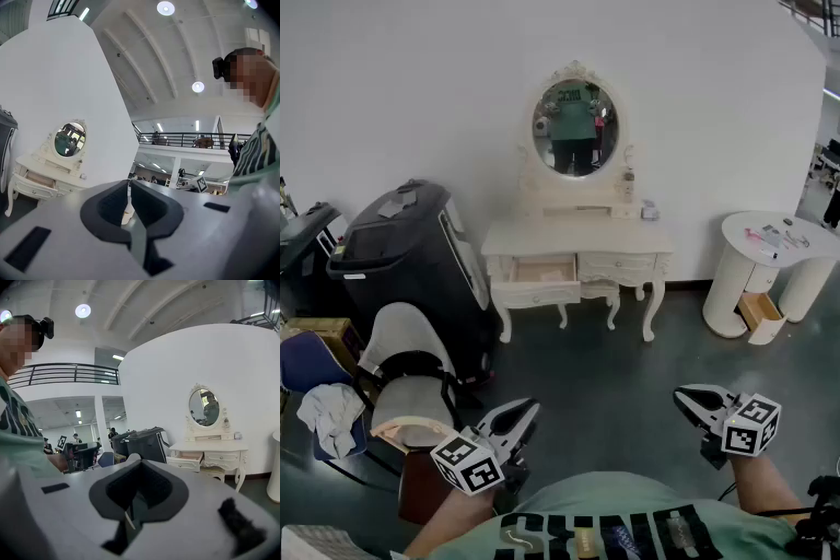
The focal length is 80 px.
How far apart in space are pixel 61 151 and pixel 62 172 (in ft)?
1.044

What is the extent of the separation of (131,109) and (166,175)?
5.689 metres

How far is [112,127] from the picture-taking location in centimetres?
166.2

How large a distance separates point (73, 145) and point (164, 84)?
5245 mm

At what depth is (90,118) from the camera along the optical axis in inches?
49.83

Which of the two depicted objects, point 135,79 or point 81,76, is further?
point 135,79

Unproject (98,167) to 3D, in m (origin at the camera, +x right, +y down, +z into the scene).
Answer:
(-0.774, 0.527, 1.385)

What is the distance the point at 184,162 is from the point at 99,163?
139.37 inches

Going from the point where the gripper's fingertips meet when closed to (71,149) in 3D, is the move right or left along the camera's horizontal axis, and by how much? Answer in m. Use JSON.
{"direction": "left", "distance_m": 1.065}

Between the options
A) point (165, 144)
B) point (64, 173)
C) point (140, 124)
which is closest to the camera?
point (64, 173)

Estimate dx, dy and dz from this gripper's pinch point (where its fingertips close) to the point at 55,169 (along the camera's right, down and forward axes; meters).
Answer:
(-1.118, 0.363, 0.624)

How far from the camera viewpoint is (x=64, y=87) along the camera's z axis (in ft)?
2.790

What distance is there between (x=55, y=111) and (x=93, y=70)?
1112 millimetres

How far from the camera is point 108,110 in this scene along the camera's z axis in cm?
157.1

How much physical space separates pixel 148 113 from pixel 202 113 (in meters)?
3.238

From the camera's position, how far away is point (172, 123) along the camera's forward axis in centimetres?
549.0

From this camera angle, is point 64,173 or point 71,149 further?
point 71,149

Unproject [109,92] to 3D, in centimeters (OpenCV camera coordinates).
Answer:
(-63.6, -105.3, 157.0)

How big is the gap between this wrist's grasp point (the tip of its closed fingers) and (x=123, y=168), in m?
2.005

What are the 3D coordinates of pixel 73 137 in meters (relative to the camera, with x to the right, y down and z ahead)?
(-1.060, -0.039, 1.064)

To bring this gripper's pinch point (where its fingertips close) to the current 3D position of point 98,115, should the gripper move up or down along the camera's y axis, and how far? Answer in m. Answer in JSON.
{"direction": "up", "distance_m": 0.514}

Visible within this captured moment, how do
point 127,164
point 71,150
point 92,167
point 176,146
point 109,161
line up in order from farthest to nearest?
point 176,146, point 127,164, point 109,161, point 92,167, point 71,150

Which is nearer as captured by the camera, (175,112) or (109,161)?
(109,161)

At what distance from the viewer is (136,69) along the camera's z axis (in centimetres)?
376.0

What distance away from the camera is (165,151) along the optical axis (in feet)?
12.281

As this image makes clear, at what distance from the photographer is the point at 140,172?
20.477ft

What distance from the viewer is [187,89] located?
4054 millimetres
